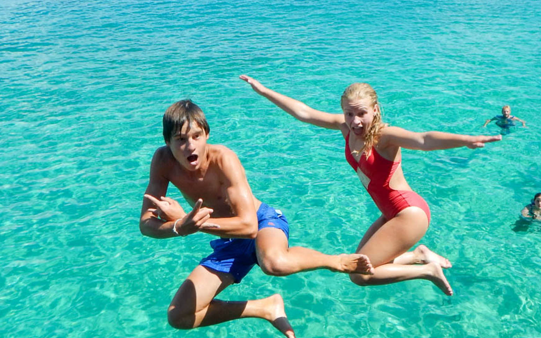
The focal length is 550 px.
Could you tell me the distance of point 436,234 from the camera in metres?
8.09

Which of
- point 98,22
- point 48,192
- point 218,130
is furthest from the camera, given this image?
point 98,22

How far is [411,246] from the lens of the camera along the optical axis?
5.37 meters

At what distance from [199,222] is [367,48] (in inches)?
565

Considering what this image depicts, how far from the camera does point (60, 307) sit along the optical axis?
7.00 metres

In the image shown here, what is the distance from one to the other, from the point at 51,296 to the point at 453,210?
5.98 metres

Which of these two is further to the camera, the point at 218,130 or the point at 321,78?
the point at 321,78

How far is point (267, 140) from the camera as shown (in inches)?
453

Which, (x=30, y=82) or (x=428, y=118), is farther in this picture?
(x=30, y=82)

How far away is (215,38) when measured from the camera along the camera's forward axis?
19.4m

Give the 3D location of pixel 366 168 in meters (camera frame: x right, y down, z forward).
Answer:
(0.95, -0.01, 5.37)

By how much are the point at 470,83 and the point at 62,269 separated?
425 inches

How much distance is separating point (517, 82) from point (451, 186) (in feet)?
20.4

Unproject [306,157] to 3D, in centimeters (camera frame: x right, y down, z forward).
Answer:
(71, -22, 1076)

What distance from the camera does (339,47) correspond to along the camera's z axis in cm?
1779

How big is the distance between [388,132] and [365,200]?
4285 mm

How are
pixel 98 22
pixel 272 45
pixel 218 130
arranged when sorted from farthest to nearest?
pixel 98 22
pixel 272 45
pixel 218 130

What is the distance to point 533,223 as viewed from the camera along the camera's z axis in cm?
813

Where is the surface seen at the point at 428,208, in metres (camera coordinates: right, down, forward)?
(1.58, 0.40, 5.41)

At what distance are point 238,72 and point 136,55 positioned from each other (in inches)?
156

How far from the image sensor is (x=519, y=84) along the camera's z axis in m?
13.9

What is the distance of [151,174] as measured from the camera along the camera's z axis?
4.99 meters

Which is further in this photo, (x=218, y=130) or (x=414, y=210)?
(x=218, y=130)
